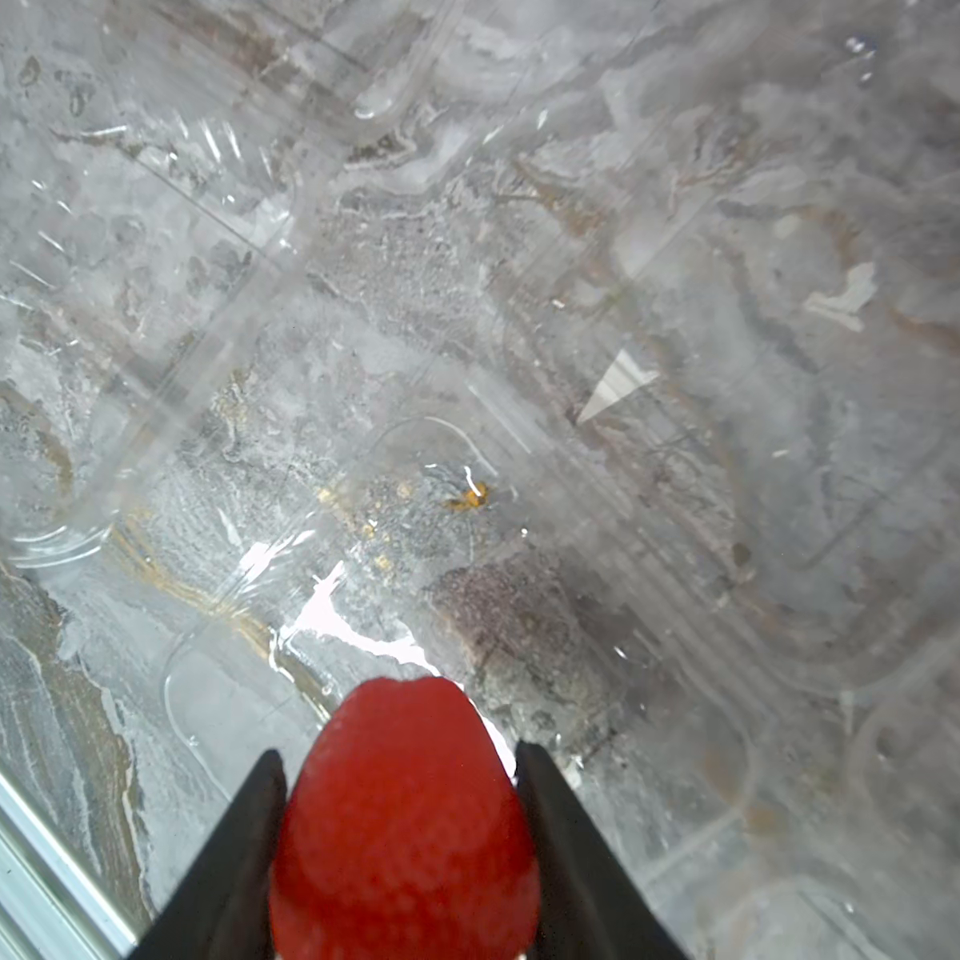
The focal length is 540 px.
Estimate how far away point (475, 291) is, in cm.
13.6
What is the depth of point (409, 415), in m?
0.143
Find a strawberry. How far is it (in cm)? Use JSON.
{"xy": [402, 868], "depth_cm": 6.8}
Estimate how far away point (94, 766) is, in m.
0.180
